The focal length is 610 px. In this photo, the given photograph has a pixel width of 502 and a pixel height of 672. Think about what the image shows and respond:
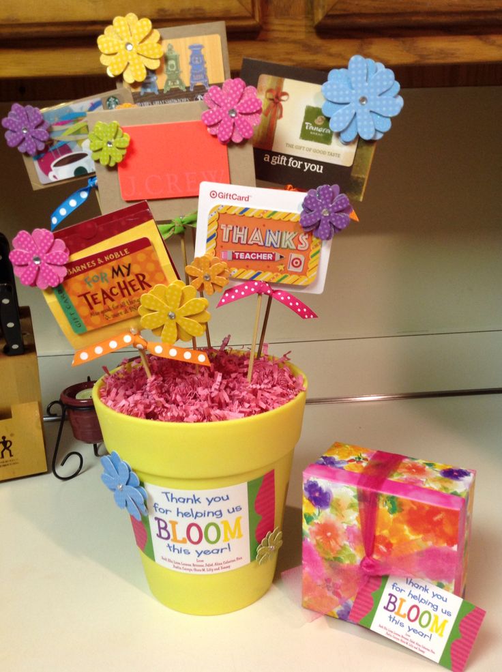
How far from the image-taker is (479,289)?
125 centimetres

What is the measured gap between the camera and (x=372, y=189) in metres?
1.18

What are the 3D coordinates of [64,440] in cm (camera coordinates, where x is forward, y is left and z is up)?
(108, 33, -18)

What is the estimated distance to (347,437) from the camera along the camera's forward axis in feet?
3.44

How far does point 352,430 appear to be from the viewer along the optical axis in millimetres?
1075

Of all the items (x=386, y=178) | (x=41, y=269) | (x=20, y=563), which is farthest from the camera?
(x=386, y=178)

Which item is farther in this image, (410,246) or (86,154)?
(410,246)

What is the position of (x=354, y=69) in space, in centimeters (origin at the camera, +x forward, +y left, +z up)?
(62, -10, 27)

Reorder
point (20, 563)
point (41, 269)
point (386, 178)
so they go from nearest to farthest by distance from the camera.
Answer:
point (41, 269)
point (20, 563)
point (386, 178)

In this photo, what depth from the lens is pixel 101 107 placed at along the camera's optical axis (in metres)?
0.68

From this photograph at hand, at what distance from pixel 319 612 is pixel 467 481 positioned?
0.21 m

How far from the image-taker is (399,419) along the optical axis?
3.68 feet

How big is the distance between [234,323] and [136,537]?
0.61m

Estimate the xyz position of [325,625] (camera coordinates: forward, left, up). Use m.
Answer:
(0.65, -0.08, -0.30)

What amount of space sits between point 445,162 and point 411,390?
1.47 ft

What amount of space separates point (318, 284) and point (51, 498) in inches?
20.9

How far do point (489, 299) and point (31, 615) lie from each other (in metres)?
1.01

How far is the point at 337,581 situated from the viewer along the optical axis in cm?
63

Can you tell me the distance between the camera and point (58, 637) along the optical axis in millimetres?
637

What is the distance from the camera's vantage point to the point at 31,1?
0.71 m

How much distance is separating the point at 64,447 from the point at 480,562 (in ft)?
2.23

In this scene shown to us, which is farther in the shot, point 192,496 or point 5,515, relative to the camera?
point 5,515

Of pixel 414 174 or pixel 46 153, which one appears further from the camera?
pixel 414 174
